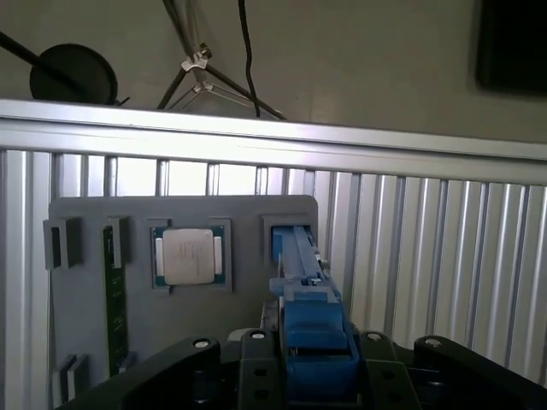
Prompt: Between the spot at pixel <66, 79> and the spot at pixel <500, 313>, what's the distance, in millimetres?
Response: 1133 mm

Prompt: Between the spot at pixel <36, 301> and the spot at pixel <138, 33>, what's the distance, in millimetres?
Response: 1007 mm

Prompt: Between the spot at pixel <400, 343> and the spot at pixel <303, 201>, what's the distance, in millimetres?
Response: 159 mm

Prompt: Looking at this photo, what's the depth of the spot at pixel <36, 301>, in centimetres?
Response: 26.1 cm

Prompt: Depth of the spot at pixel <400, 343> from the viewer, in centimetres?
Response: 30.0 cm

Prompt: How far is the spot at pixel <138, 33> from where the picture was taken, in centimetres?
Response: 102.6 cm

